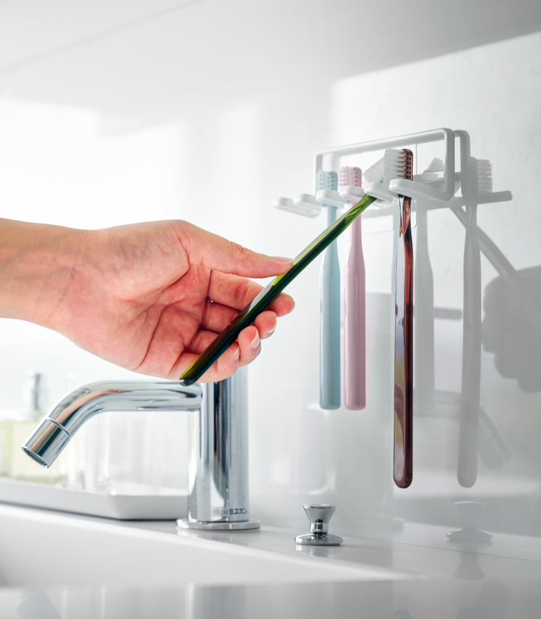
Input: How far back from the lens is the green toothbrush at column 271, row 293 (centimetres)? Number only.
Output: 61.2
Input: need width of the pink toothbrush at column 354, row 301
Measure in centimetres. Number only.
Output: 1.3
Input: Set the gripper width for the brown toothbrush at column 405, row 335: how wide is it (centimetres)? Number only.
Output: 1.0
Input: The pink toothbrush at column 354, row 301, the brown toothbrush at column 405, row 335: bigger?
Output: brown toothbrush
Input: how long is the blue toothbrush handle at column 329, row 330 actually, not in the image
Measure in centimetres. Number only.
Output: 12.4
Input: In the real world, how wide is the blue toothbrush handle at column 329, row 330 (centimetres)? Number only.
Output: 1.2
